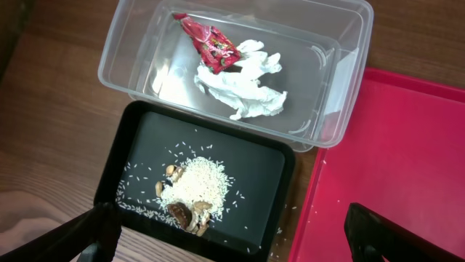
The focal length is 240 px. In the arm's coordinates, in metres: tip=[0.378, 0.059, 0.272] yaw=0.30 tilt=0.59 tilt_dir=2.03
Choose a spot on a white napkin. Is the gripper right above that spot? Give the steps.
White napkin: pixel (257, 101)
Spot straight below the gripper: (251, 176)
Offset right in the image ≈ 0.010 m
Offset up in the image ≈ 0.111 m
Image right, in the arm's axes = (cos(yaw), sin(yaw)) = (cos(0.30), sin(0.30)) = (0.955, 0.296)
Image up, in the arm's axes = (-sin(yaw), cos(yaw)) = (-0.296, 0.955)
Move = offset right × image right + offset up × image up = 0.010 × (0.955, 0.296) + 0.111 × (-0.296, 0.955) = (-0.023, 0.109) m
Target = tip + move = (0.378, 0.059) + (-0.023, 0.109) = (0.355, 0.168) m
Distance to move = √((-0.023)² + 0.109²) = 0.111 m
Lined up (within 0.02 m)? 0.111 ≥ 0.02, so no
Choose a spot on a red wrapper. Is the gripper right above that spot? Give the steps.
Red wrapper: pixel (220, 54)
Spot straight below the gripper: (251, 176)
Offset right in the image ≈ -0.045 m
Offset up in the image ≈ 0.185 m
Image right, in the arm's axes = (cos(yaw), sin(yaw)) = (cos(0.30), sin(0.30)) = (0.955, 0.296)
Image up, in the arm's axes = (-sin(yaw), cos(yaw)) = (-0.296, 0.955)
Move = offset right × image right + offset up × image up = -0.045 × (0.955, 0.296) + 0.185 × (-0.296, 0.955) = (-0.098, 0.163) m
Target = tip + move = (0.378, 0.059) + (-0.098, 0.163) = (0.280, 0.222) m
Distance to move = √((-0.098)² + 0.163²) = 0.190 m
Lined up (within 0.02 m)? 0.190 ≥ 0.02, so no
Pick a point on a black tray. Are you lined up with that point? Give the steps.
Black tray: pixel (155, 128)
Spot straight below the gripper: (251, 176)
Offset right in the image ≈ -0.158 m
Offset up in the image ≈ 0.075 m
Image right, in the arm's axes = (cos(yaw), sin(yaw)) = (cos(0.30), sin(0.30)) = (0.955, 0.296)
Image up, in the arm's axes = (-sin(yaw), cos(yaw)) = (-0.296, 0.955)
Move = offset right × image right + offset up × image up = -0.158 × (0.955, 0.296) + 0.075 × (-0.296, 0.955) = (-0.173, 0.025) m
Target = tip + move = (0.378, 0.059) + (-0.173, 0.025) = (0.205, 0.084) m
Distance to move = √((-0.173)² + 0.025²) = 0.175 m
Lined up (within 0.02 m)? 0.175 ≥ 0.02, so no
